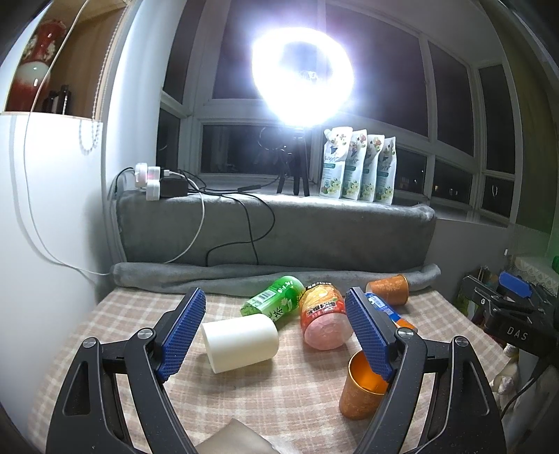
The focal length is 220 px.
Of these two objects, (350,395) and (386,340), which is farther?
(350,395)

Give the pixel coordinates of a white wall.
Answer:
(42,227)

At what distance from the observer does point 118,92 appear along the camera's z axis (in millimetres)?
350

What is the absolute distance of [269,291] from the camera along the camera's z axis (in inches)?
14.41

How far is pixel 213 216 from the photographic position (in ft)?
1.430

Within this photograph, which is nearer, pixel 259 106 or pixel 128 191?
pixel 128 191

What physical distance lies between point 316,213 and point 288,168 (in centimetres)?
13.8

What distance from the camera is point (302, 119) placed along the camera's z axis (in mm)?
490

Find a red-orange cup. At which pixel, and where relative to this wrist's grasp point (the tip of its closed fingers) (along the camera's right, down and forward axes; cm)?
(356,400), offset (8.5, 14.2, 3.2)

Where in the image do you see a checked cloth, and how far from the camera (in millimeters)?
[280,402], 210 millimeters

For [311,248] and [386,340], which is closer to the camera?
[386,340]

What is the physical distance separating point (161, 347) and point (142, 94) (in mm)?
720

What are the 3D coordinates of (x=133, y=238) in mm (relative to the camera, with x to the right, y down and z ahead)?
(-338, 14, 433)

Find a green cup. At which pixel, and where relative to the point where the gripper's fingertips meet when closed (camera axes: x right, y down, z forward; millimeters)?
(276, 302), offset (2, 83, 216)

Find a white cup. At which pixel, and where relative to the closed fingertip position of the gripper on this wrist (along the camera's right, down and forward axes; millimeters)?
(241, 342), offset (-42, 104, 113)

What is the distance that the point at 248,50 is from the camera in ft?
3.053

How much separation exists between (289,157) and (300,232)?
181mm

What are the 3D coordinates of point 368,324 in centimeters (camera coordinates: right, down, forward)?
(4.0, 4.0, 8.1)

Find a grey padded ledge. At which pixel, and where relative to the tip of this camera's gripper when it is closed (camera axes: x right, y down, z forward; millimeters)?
[280,227], offset (10, -45, 323)

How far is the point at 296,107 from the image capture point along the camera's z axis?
0.471 meters

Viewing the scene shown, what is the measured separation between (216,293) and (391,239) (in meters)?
0.435

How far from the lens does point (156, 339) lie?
68mm

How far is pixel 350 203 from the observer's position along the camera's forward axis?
0.478 meters
